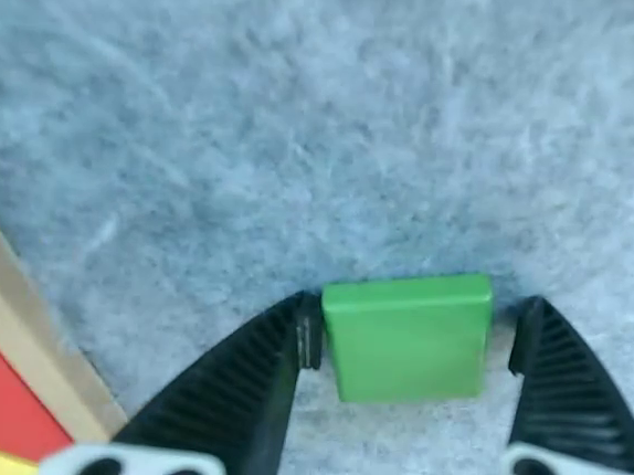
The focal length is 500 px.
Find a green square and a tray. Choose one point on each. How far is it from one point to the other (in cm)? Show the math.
Green square: at (408, 334), depth ≈ 10.8 cm
Tray: at (30, 357), depth ≈ 11.3 cm
Difference across the image ≈ 8.5 cm
Depth difference = 11.3 - 10.8 = 0.5 cm
Total distance = √(difference across the image² + depth difference²) = √(8.5² + 0.5²) = 8.5 cm
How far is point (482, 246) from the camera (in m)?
0.106
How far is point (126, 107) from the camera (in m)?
0.085
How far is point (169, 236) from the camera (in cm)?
10.3
